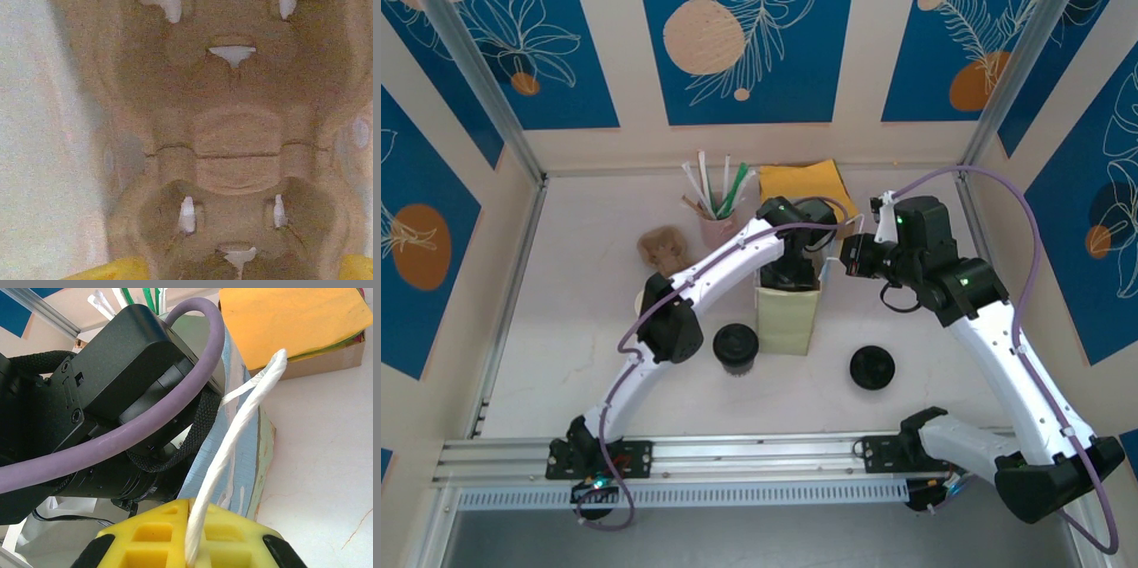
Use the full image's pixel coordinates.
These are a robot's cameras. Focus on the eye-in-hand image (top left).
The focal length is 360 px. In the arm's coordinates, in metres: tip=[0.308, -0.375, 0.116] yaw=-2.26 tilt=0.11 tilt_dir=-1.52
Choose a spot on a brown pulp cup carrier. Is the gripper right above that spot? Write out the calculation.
Brown pulp cup carrier: at (237, 150)
Going straight down, the gripper lands at: (232, 186)
Gap right in the image ≈ 0.002 m
Gap up in the image ≈ 0.015 m
Image right, in the arm's axes = (cos(yaw), sin(yaw)) = (cos(-2.26), sin(-2.26)) = (-0.636, -0.772)
Image up, in the arm's axes = (-sin(yaw), cos(yaw)) = (0.772, -0.636)
Move = gap right × image right + gap up × image up = 0.002 × (-0.636, -0.772) + 0.015 × (0.772, -0.636) = (0.010, -0.011) m
Target = tip + move = (0.308, -0.375) + (0.010, -0.011) = (0.318, -0.386) m
Length of the move = √(0.010² + (-0.011)²) = 0.015 m
Lined up (within 0.02 m)? 0.015 < 0.02, so yes
